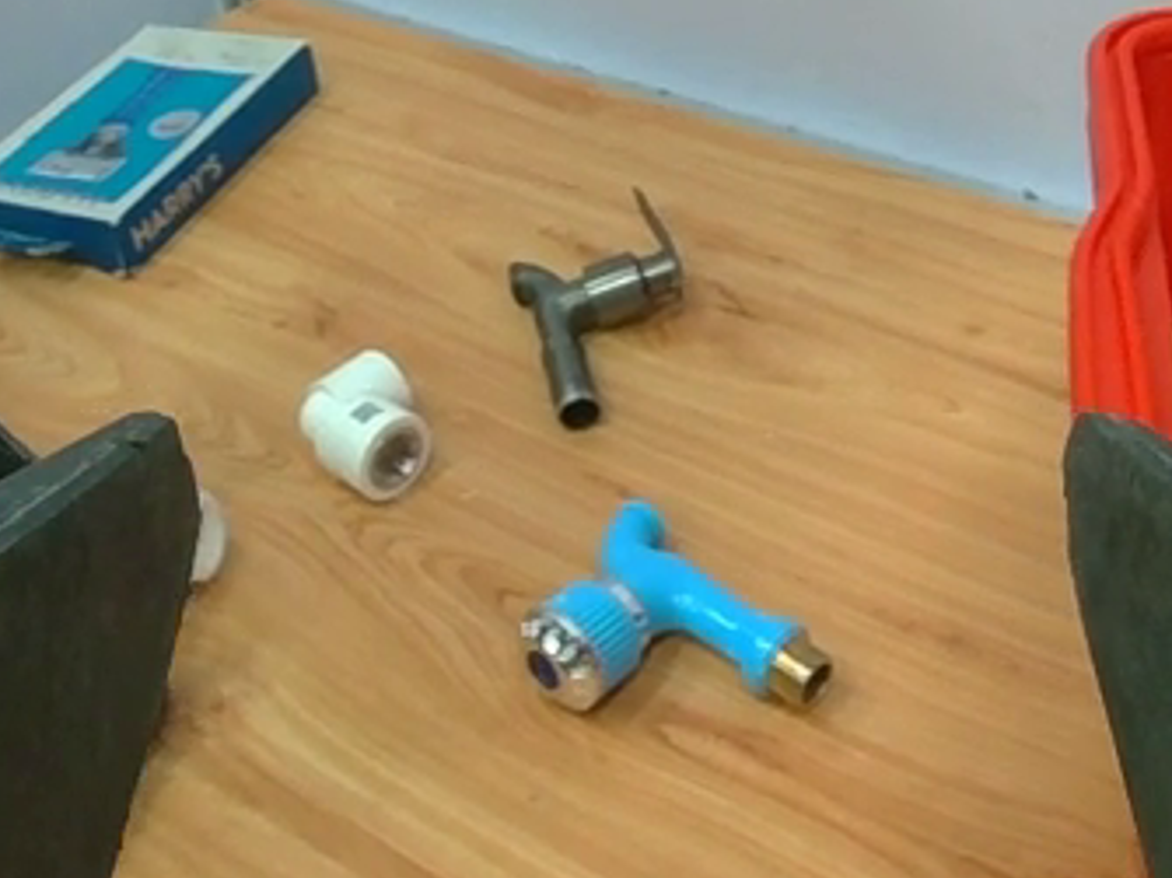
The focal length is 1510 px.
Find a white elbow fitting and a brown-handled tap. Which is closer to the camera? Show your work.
White elbow fitting: pixel (369, 432), depth: about 59.1 cm
Brown-handled tap: pixel (624, 288), depth: about 67.5 cm
Depths: 59.1 < 67.5
Answer: white elbow fitting
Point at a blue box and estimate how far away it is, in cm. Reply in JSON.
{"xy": [89, 187], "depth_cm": 76.2}
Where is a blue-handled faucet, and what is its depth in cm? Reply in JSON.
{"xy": [592, 624], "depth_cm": 50.8}
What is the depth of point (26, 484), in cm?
12.0
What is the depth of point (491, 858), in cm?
47.8
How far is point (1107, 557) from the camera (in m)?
0.133
